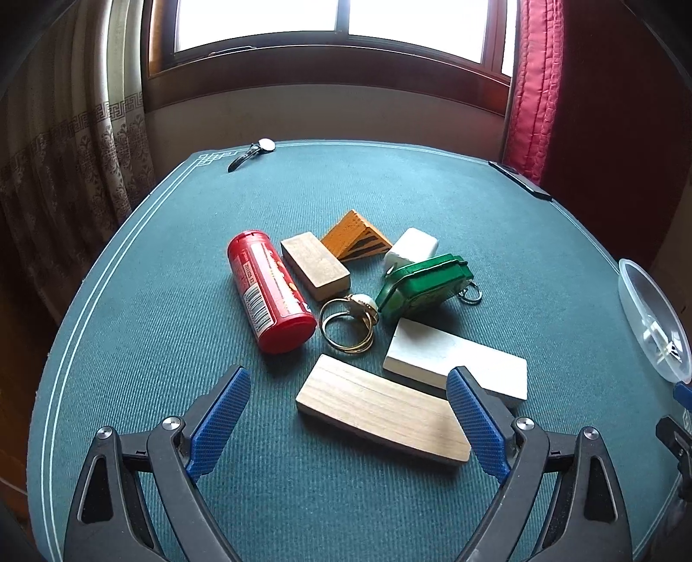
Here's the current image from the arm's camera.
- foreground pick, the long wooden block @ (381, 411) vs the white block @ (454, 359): The long wooden block.
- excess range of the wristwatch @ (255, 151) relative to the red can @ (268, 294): 22.5 centimeters.
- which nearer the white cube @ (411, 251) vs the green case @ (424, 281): The green case.
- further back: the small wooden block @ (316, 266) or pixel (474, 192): Pixel (474, 192).
